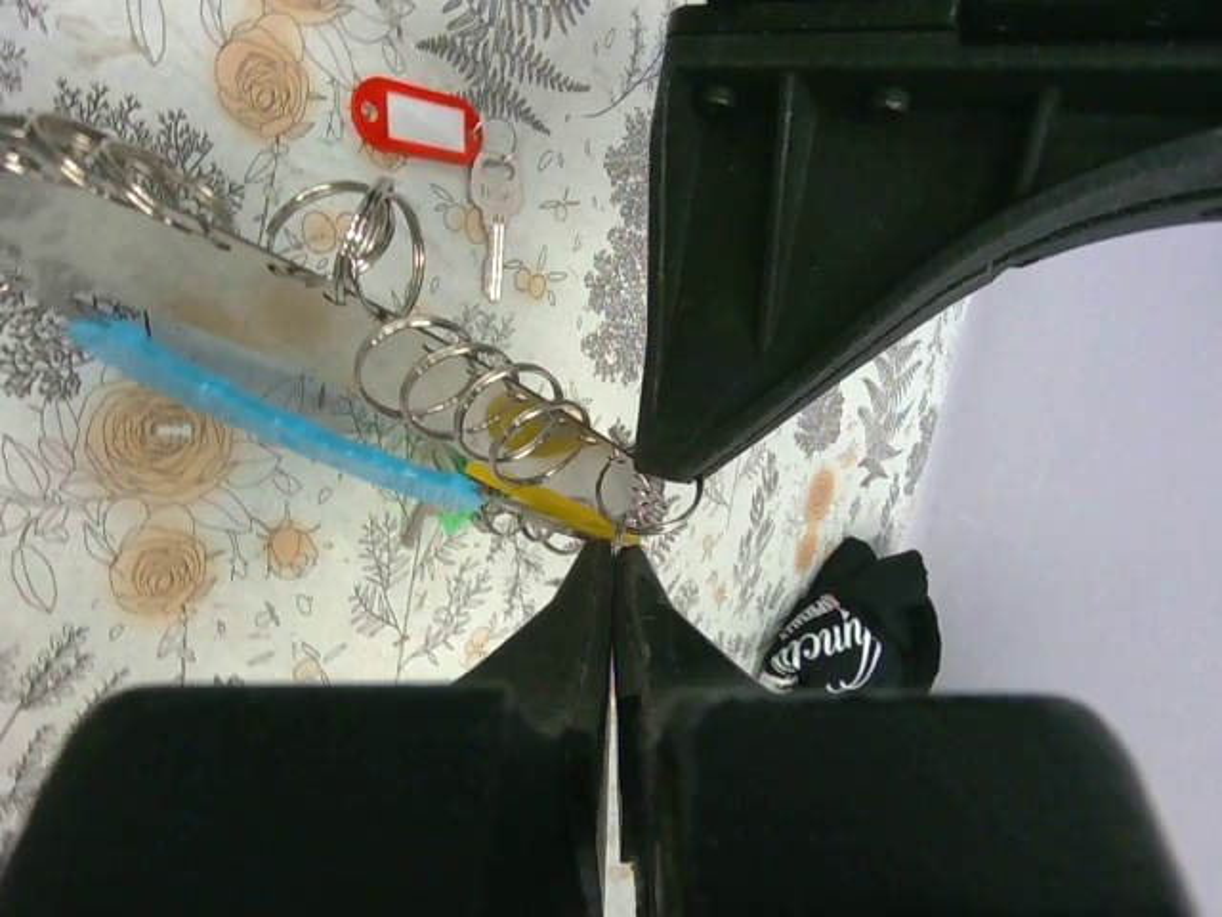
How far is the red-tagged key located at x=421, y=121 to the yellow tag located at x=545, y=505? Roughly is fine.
about 16 centimeters

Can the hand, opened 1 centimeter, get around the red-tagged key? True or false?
false

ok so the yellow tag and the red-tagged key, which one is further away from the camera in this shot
the red-tagged key

